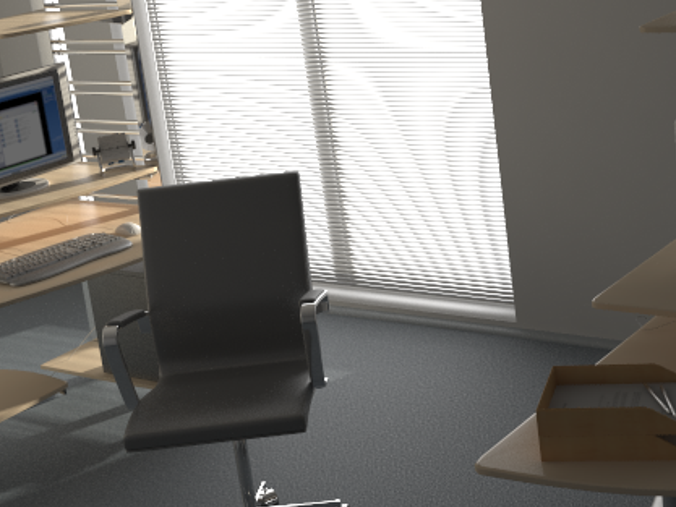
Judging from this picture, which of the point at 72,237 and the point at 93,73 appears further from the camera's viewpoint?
the point at 93,73

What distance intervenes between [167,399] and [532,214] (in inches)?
74.5

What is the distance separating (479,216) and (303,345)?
5.03ft

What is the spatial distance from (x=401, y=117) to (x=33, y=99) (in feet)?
5.00

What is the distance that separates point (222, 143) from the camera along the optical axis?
6.45 meters

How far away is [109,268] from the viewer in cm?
474

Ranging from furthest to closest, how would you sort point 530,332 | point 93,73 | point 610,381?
point 93,73 > point 530,332 > point 610,381

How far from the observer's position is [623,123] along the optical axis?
5.07 metres

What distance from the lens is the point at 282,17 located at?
20.2ft

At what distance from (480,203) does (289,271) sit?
62.1 inches

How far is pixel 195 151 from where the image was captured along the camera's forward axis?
21.5ft

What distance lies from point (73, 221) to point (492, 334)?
1669 millimetres

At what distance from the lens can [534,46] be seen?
520cm

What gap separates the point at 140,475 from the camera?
4.96 metres

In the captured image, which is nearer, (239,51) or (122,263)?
(122,263)

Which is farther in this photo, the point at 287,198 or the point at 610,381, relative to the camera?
the point at 287,198

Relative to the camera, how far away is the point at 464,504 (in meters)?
4.41

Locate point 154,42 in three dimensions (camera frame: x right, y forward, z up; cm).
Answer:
(-82, 650, 95)

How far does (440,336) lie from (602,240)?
2.76 feet

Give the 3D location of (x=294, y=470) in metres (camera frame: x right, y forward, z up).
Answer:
(-0.14, 4.81, -0.71)

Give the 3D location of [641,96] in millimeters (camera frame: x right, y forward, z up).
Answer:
(1070, 4994, 553)

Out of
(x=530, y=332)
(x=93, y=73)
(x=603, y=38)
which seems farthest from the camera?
(x=93, y=73)

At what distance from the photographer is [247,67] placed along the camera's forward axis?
6186mm
